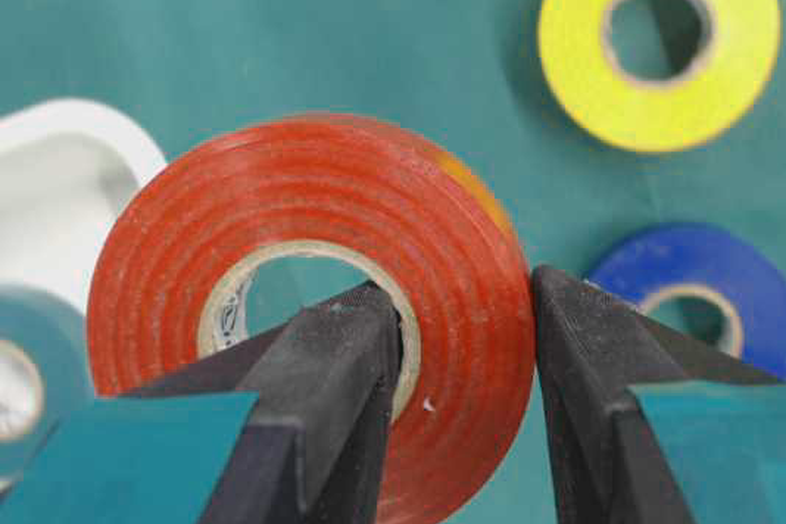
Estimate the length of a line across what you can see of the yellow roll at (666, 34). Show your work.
True span: about 7.6 cm
Edge pixels: (539, 34), (779, 34)
Apparent span = 779 - 539 = 240 px
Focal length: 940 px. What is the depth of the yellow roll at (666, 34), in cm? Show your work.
Distance from the camera = focal length * true span / apparent span = 940 * 7.6 / 240 = 29.8 cm
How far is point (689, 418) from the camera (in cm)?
8.8
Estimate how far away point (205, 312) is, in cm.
14.7
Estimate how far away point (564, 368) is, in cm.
11.9
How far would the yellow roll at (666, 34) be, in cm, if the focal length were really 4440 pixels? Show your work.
Distance from the camera = focal length * true span / apparent span = 4440 * 7.6 / 240 = 140.6 cm
